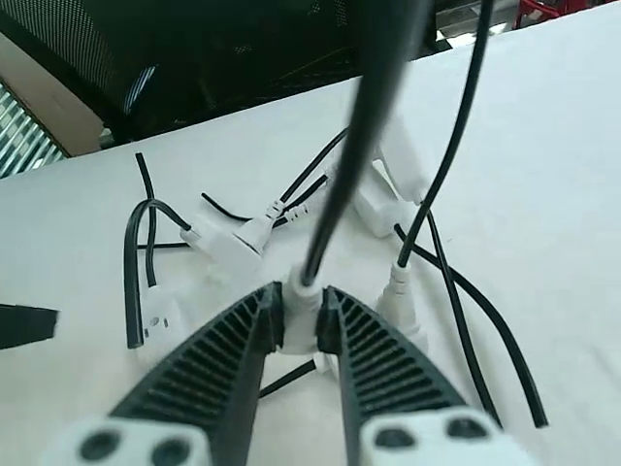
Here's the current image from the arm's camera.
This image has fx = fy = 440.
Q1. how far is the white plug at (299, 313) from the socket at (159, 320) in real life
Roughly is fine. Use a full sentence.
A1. The distance separating the socket at (159, 320) and the white plug at (299, 313) is roughly 6 inches.

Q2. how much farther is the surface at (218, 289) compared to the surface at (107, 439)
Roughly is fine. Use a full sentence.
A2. The front-to-back separation from the surface at (107, 439) back to the surface at (218, 289) is 8 inches.

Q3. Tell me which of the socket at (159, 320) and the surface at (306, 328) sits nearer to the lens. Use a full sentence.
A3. In the depth comparison of the socket at (159, 320) and the surface at (306, 328), the closer one is the surface at (306, 328).

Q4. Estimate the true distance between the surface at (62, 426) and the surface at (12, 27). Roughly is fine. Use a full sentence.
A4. From the surface at (62, 426) to the surface at (12, 27) it is 24 inches.

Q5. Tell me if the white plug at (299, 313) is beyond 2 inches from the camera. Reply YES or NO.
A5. YES

